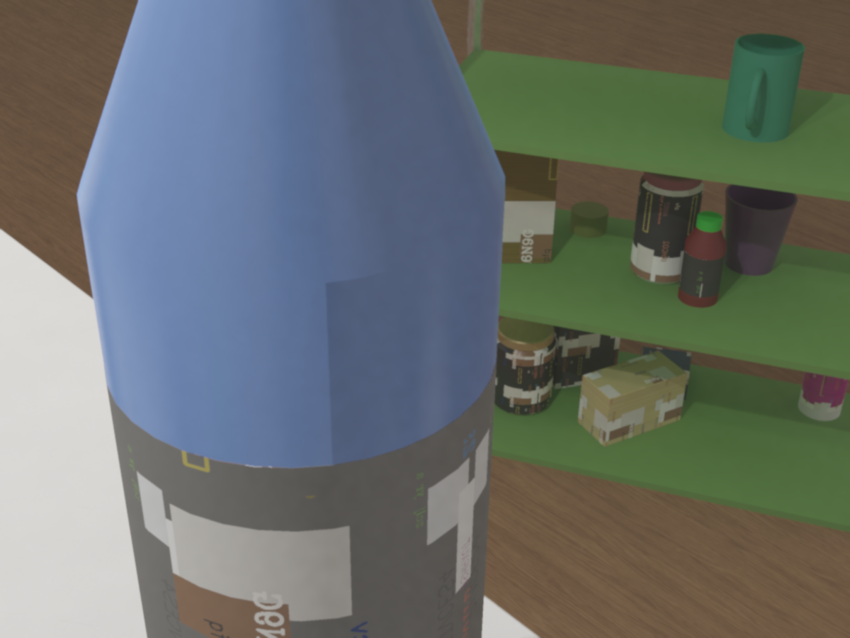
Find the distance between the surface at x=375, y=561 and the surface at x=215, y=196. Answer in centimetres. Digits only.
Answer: 8
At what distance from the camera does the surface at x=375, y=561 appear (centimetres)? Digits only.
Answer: 22
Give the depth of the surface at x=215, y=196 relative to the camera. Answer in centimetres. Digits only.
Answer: 18
